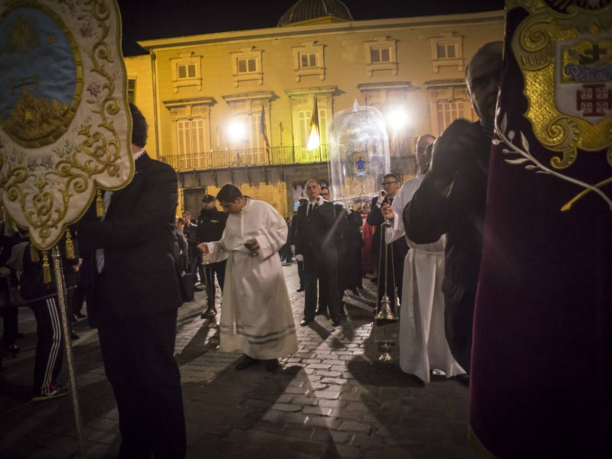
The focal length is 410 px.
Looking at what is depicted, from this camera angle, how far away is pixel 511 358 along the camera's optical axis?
3.78 feet

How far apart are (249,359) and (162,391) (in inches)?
95.9

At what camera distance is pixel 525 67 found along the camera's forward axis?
1142 millimetres

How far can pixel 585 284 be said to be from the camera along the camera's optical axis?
1073 millimetres

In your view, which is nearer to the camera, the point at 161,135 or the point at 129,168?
the point at 129,168

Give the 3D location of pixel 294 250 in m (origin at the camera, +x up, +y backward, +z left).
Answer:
(-0.41, -7.98, 0.23)

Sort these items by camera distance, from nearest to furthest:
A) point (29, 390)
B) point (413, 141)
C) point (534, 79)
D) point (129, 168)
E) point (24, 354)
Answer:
point (534, 79), point (129, 168), point (29, 390), point (24, 354), point (413, 141)

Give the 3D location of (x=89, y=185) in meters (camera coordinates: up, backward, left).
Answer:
(0.23, -2.10, 1.12)

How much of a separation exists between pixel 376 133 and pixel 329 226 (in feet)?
6.45

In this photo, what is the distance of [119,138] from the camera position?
6.82ft

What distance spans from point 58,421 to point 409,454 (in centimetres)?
295

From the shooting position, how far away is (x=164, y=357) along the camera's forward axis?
2.43m

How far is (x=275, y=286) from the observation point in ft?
15.5

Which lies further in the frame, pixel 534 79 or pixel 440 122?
pixel 440 122

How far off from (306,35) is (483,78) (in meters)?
25.8

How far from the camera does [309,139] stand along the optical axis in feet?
40.8

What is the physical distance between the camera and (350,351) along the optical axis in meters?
5.10

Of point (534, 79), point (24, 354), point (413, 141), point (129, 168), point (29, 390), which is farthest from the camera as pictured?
point (413, 141)

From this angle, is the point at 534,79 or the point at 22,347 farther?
the point at 22,347

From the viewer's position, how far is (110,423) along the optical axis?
3.40 meters

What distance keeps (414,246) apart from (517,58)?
2.94 m

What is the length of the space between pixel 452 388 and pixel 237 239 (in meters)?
2.74

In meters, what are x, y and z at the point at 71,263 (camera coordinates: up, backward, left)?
(-0.38, -4.49, 2.60)
